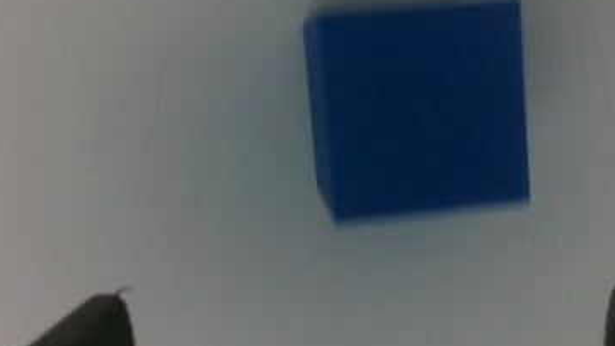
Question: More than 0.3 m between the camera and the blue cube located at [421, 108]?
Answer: No.

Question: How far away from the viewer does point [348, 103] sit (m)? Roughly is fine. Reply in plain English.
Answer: 0.18 m.

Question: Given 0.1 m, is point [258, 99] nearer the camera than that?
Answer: No.

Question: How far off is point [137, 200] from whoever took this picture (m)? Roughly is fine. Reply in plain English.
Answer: About 0.24 m from the camera.

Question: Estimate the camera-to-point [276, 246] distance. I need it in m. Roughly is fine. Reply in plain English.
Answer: 0.24 m from the camera.

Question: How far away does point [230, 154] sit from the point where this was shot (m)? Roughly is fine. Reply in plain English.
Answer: About 0.24 m.

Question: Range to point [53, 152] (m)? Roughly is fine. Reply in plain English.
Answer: It's 0.23 m away.

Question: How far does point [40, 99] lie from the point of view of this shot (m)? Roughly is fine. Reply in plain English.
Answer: About 0.23 m from the camera.

